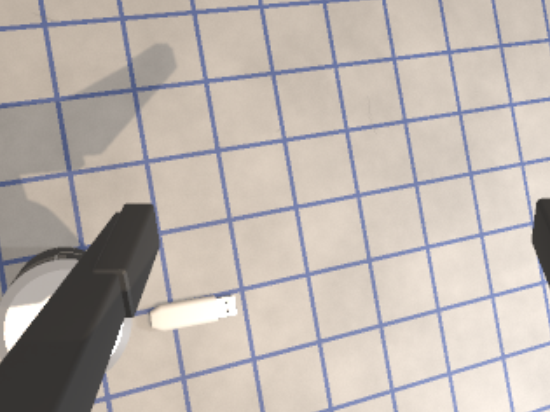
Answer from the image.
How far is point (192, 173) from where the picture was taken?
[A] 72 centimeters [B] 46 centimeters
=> B
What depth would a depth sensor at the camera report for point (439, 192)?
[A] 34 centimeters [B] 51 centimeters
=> B
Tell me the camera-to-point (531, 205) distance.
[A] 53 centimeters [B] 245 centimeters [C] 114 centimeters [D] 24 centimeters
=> A
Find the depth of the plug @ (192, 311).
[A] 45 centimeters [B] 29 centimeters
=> A
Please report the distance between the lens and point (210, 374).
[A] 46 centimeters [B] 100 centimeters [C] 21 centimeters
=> A
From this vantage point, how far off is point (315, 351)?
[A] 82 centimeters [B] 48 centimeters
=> B
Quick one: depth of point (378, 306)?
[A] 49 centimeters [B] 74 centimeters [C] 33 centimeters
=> A
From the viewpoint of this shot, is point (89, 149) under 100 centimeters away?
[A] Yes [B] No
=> A
